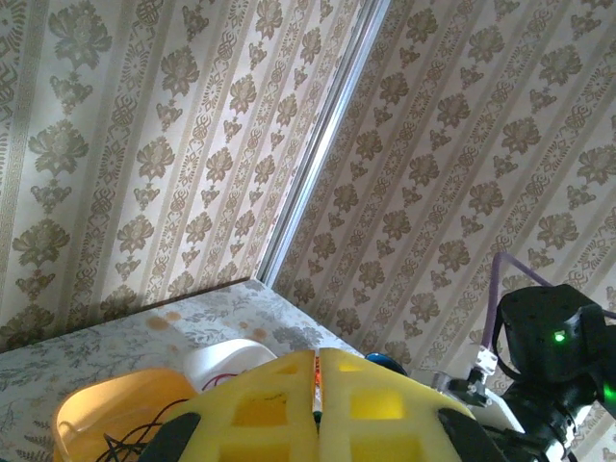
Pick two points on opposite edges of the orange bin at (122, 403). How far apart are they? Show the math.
Real size: about 15.2 cm
Edges: (55, 445), (171, 370)
Apparent size = sqrt((171 - 55)^2 + (445 - 370)^2) = 138 px
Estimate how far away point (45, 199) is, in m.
0.476
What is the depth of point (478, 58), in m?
0.741
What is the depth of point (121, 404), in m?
0.479
